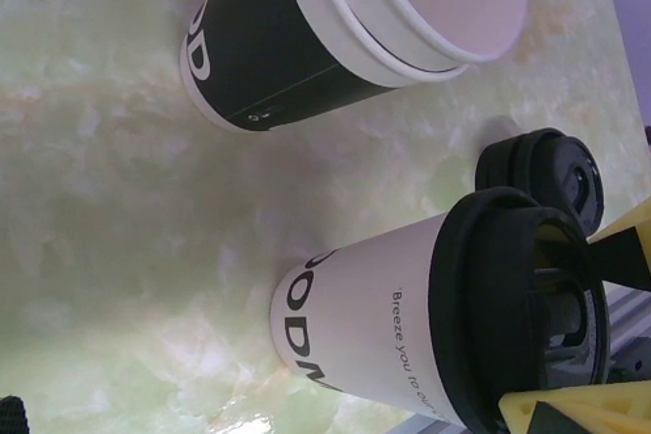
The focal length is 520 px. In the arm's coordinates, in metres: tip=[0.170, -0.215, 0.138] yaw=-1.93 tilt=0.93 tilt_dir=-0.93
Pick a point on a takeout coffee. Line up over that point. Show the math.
Takeout coffee: pixel (400, 337)
Going straight down, the gripper lands at: (79, 369)
Gap right in the picture ≈ 0.078 m
Gap up in the picture ≈ 0.012 m
Picture right, in the arm's axes = (cos(yaw), sin(yaw)) = (cos(-1.93), sin(-1.93)) = (-0.352, -0.936)
Picture up, in the arm's axes = (-sin(yaw), cos(yaw)) = (0.936, -0.352)
Move = gap right · picture right + gap up · picture up = 0.078 · (-0.352, -0.936) + 0.012 · (0.936, -0.352) = (-0.016, -0.077) m
New position = tip + move = (0.170, -0.215) + (-0.016, -0.077) = (0.154, -0.292) m
Distance to move = √((-0.016)² + (-0.077)²) = 0.079 m
Lined up to begin with (within 0.02 m)? 0.079 ≥ 0.02, so no
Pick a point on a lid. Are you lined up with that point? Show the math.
Lid: pixel (568, 178)
Going straight down, the gripper lands at: (79, 369)
Gap right in the picture ≈ 0.294 m
Gap up in the picture ≈ 0.124 m
Picture right, in the arm's axes = (cos(yaw), sin(yaw)) = (cos(-1.93), sin(-1.93)) = (-0.352, -0.936)
Picture up, in the arm's axes = (-sin(yaw), cos(yaw)) = (0.936, -0.352)
Move = gap right · picture right + gap up · picture up = 0.294 · (-0.352, -0.936) + 0.124 · (0.936, -0.352) = (0.013, -0.319) m
New position = tip + move = (0.170, -0.215) + (0.013, -0.319) = (0.183, -0.534) m
Distance to move = √(0.013² + (-0.319)²) = 0.319 m
Lined up (within 0.02 m)? 0.319 ≥ 0.02, so no
